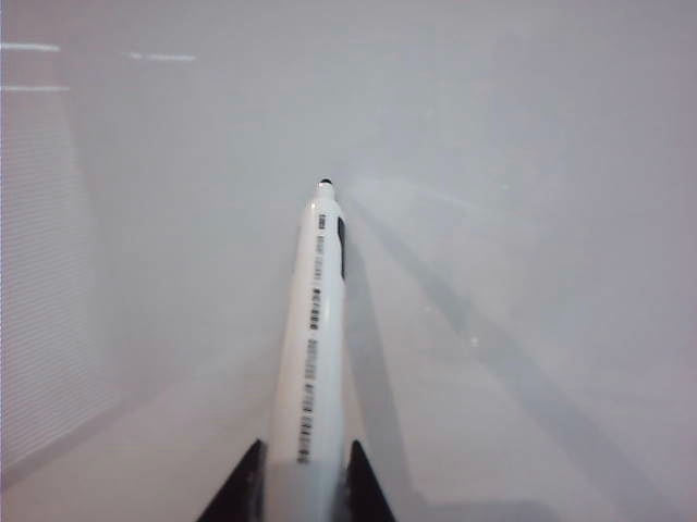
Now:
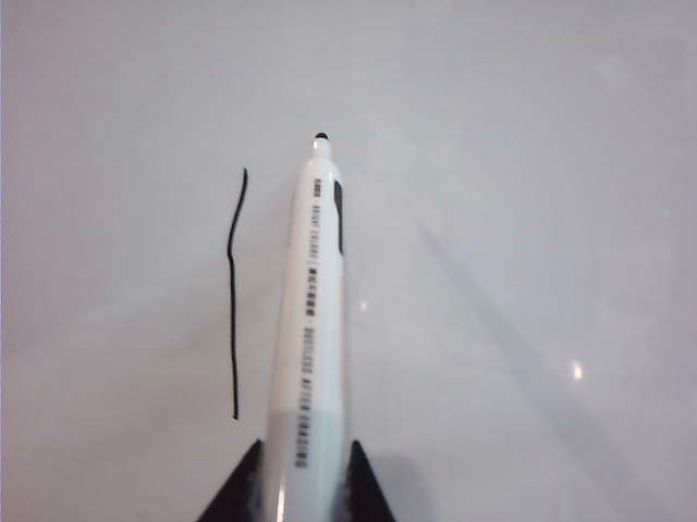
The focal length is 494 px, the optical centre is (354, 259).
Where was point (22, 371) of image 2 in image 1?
[133, 399]
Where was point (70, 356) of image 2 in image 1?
[176, 380]
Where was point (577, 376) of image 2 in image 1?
out of view
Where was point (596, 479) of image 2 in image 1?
out of view
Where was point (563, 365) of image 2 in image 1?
out of view
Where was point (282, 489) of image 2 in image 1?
moved
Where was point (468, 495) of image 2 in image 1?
out of view
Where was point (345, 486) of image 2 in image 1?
on the gripper
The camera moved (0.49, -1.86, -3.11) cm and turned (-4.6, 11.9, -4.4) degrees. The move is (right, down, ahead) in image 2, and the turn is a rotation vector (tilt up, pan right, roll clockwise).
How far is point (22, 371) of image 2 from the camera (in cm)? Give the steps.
Same point in image 1: (133, 399)
Lens distortion: small
With the camera's turn undone = (133, 399) rotated by (4.6, -11.9, 4.4) degrees = (-9, 349)
Parallax in x = -9 - 22 = -31 px
Pixels from centre = -9 - 354 = -363 px
Depth = (focal length * move right - pixels from centre * move ahead) / parallax = (494 * 0.49 - (-363) * (-3.11)) / (-31) = (242.06 - 1128.93) / (-31) = -886.87 / (-31) = 28.6 cm
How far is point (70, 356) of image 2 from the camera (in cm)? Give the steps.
Same point in image 1: (176, 380)
Lens distortion: small
With the camera's turn undone = (176, 380) rotated by (4.6, -11.9, 4.4) degrees = (44, 330)
Parallax in x = 44 - 70 = -26 px
Pixels from centre = 44 - 354 = -310 px
Depth = (focal length * move right - pixels from centre * move ahead) / parallax = (494 * 0.49 - (-310) * (-3.11)) / (-26) = (242.06 - 964.1) / (-26) = -722.04 / (-26) = 27.8 cm
